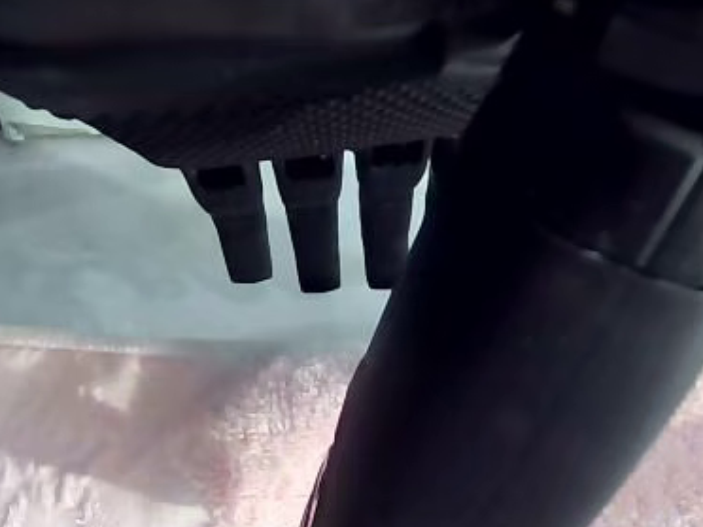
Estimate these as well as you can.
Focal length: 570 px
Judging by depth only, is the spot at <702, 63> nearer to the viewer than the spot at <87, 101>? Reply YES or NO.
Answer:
YES
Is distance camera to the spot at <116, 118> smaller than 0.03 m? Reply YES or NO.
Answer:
NO
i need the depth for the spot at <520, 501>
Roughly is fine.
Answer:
Approximately 0.05 m
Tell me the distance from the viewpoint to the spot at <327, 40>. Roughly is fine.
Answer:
Approximately 0.05 m
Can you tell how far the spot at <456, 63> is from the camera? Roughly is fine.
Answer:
Approximately 0.06 m
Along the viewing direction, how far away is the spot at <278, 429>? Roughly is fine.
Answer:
Approximately 0.16 m
